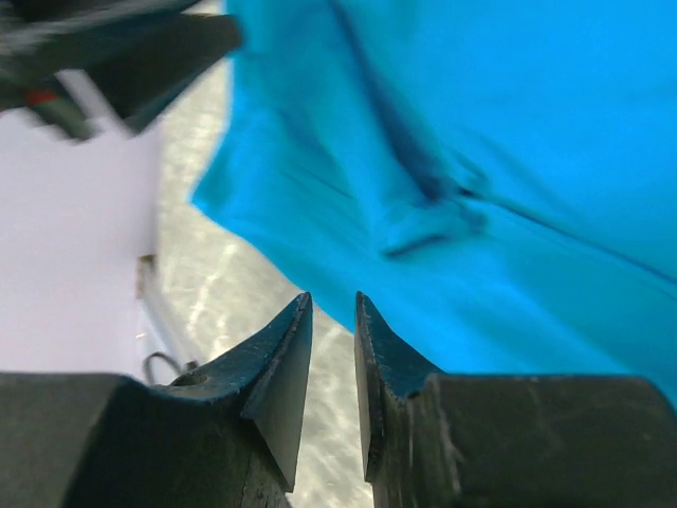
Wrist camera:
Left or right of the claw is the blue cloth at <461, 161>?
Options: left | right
right

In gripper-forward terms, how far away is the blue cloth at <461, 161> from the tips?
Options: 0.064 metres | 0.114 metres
0.064 metres

